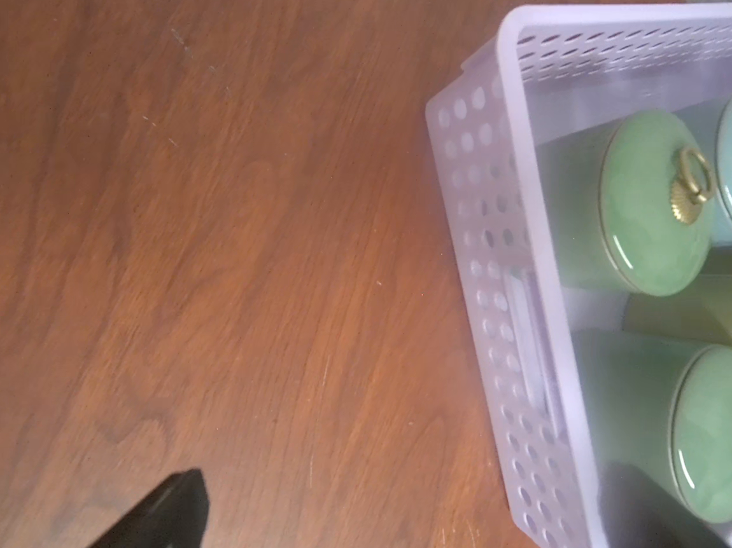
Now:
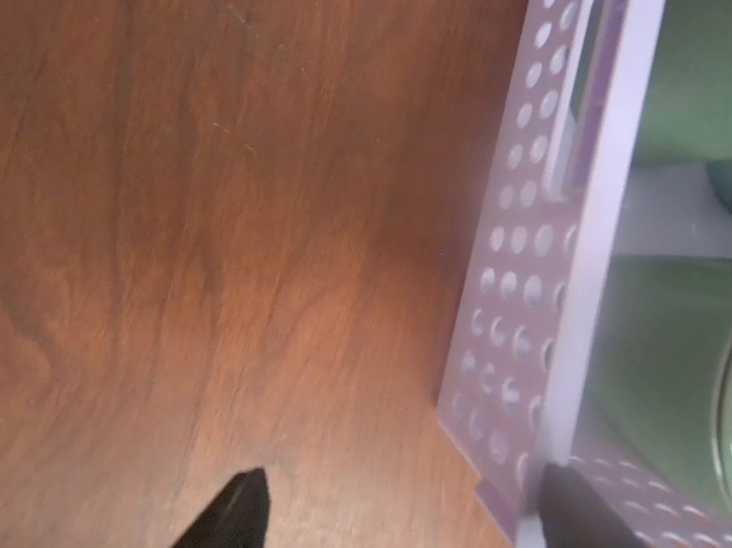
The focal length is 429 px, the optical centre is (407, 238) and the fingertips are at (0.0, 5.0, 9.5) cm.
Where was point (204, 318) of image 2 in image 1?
[108, 277]
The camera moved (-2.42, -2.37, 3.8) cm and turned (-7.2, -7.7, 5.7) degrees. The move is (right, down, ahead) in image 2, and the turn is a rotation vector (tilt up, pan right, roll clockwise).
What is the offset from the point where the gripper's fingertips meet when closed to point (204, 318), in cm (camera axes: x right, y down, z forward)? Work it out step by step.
Match in image 1: (108, 277)
Lens distortion: small
Without the rotation = (108, 277) rotated by (7.2, 7.7, -5.7) degrees = (191, 246)
Shift in y = 246 − 318 = -72 px
Pixels from centre = 246 − 238 = 8 px
Depth = (focal length × move down − pixels from centre × move ahead) / shift = (429 × (-2.37) − 8 × 3.8) / (-72) = (-1016.73 − 30.4) / (-72) = -1047.13 / (-72) = 14.5 cm
Right of the camera ≈ -6.9 cm
Down from the camera ≈ 2.5 cm
From the fingertips = (right, down, depth) − fingertips = (-6.9, 2.5, 14.5) − (0.0, 5.0, 9.5) = (-6.9, -2.5, 5.0) cm
Between the fingers? no
